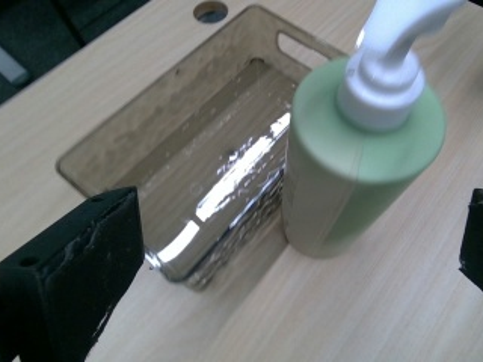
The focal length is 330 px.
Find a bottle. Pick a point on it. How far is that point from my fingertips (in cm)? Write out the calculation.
Where the fingertips would meet: at (299, 202), depth ≈ 11.4 cm
Bottle: at (369, 116), depth ≈ 15.2 cm
Ahead = object depth - fingertip depth = 15.2 - 11.4 = 3.8 cm
Right of the fingertips ≈ 3.6 cm
Down from the fingertips ≈ -3.7 cm
Distance = √(ahead² + right² + down²) = √(3.8² + 3.6² + (-3.7)²) = 6.4 cm
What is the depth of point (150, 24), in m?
0.453
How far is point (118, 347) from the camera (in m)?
0.285
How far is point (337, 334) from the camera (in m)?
0.289
